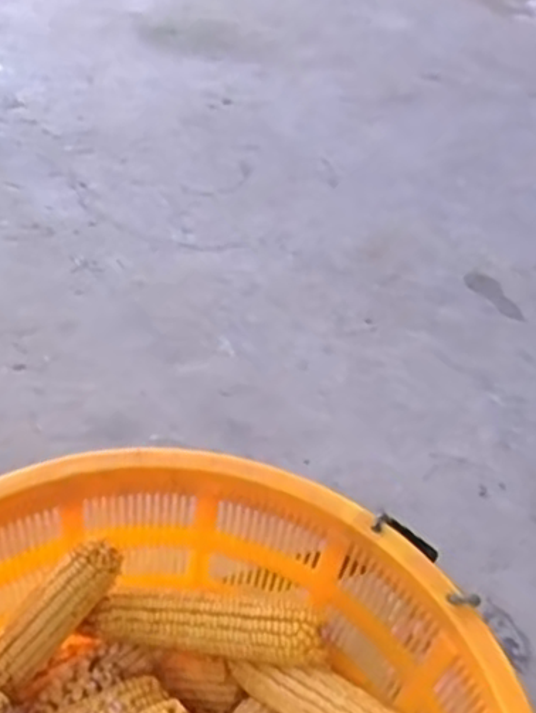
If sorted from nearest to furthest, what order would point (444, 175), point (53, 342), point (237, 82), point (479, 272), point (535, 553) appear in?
point (535, 553)
point (53, 342)
point (479, 272)
point (444, 175)
point (237, 82)

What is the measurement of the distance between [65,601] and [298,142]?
1.332 metres

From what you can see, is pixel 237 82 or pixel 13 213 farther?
pixel 237 82

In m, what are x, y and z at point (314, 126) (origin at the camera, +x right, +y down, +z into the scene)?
(0.099, -0.499, 1.833)

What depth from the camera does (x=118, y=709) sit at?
61.1 centimetres

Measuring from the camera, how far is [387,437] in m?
1.140

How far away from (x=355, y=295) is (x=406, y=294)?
8.3cm

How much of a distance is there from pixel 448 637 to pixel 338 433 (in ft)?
1.864

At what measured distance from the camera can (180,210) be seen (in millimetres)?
1524

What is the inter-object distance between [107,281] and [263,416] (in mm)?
365

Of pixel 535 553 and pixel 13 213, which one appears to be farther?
pixel 13 213

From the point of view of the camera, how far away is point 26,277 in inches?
51.58

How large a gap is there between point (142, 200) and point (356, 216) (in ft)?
1.324

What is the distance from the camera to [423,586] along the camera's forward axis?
59.1 centimetres

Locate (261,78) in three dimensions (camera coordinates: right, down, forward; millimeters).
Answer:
(-16, -651, 1972)

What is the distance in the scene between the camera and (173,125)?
1773 mm

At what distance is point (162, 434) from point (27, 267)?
42.9 centimetres

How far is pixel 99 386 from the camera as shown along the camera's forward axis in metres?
1.143

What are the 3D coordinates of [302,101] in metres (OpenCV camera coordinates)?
(0.078, -0.579, 1.914)

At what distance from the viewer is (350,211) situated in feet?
5.260

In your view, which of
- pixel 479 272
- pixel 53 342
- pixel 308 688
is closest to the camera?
pixel 308 688

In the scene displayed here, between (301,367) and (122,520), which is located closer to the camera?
(122,520)

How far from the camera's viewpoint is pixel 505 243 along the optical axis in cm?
156.2
